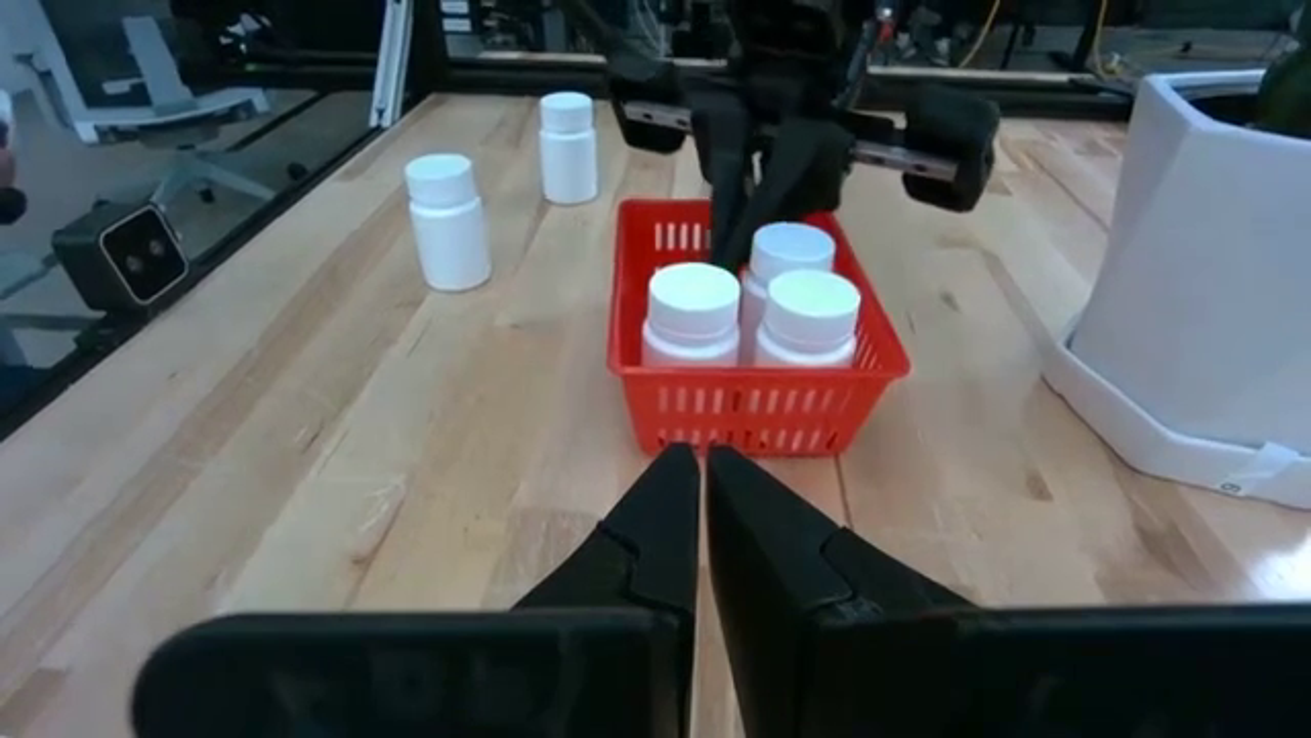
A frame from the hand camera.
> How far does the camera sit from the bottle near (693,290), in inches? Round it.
Approximately 10 inches.
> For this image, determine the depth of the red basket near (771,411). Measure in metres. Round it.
Approximately 0.26 metres.
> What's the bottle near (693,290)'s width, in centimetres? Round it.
Approximately 3 centimetres.
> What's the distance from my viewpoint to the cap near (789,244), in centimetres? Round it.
The camera is 29 centimetres from the cap near (789,244).
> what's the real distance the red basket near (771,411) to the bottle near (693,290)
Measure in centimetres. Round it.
roughly 6 centimetres
